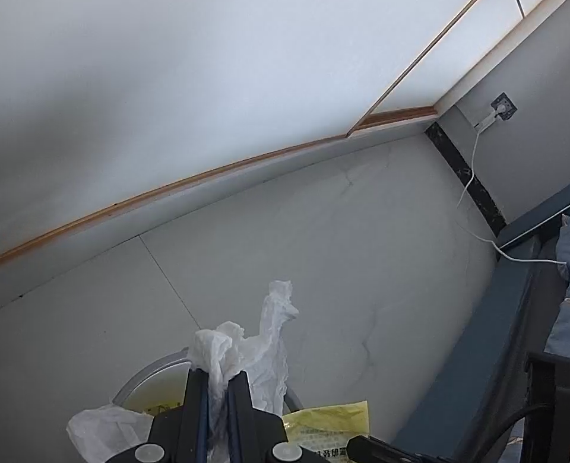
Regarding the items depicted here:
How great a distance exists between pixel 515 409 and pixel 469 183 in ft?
3.690

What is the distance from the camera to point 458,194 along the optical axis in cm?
131.8

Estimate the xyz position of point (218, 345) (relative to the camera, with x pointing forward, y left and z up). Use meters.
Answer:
(0.110, 0.021, -0.036)

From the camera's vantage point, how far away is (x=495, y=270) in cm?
112.3

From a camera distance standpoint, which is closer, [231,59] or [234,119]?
[231,59]

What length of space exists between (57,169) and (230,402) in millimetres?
308

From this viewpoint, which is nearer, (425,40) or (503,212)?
(425,40)

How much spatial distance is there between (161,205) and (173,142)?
0.489ft

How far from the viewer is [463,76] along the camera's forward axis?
117.6cm

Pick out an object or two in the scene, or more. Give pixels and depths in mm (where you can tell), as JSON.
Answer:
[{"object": "crumpled white tissue", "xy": [263, 358], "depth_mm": 118}, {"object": "yellow packet", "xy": [329, 420], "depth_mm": 242}, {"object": "white cable", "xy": [471, 167]}]

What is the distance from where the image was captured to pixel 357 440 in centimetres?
22.6

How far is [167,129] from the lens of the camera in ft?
1.247

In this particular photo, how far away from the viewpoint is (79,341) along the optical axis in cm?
44.4

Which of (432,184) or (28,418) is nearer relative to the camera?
(28,418)

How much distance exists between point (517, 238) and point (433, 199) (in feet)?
1.165

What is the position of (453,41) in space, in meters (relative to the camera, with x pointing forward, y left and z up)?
(0.713, -0.410, 0.453)

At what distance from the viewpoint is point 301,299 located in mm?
682

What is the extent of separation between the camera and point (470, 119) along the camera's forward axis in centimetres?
129.2
